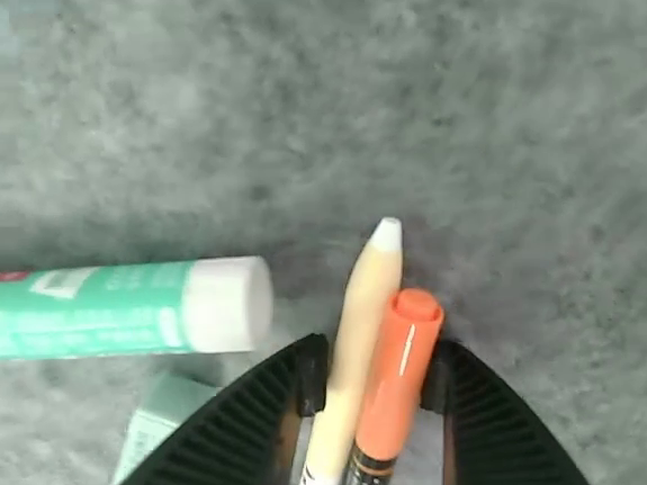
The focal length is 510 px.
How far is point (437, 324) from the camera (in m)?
0.119
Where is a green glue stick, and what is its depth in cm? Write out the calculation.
Pixel: (135, 305)
Endpoints: (133, 264), (137, 354)
Size in the image = √((137 − 133)² + (354 − 264)²) = 90 px
Actual size ≈ 2.1 cm
Distance from the camera = focal length × actual size ÷ size in the image = 510 × 2.1 ÷ 90 = 11.9 cm
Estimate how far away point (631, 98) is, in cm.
10.7
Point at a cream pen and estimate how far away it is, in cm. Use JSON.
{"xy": [355, 326], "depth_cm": 12.7}
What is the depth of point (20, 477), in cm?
16.0
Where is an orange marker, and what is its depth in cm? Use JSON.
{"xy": [389, 383], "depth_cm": 12.4}
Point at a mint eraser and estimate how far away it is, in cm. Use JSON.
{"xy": [159, 422], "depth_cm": 13.2}
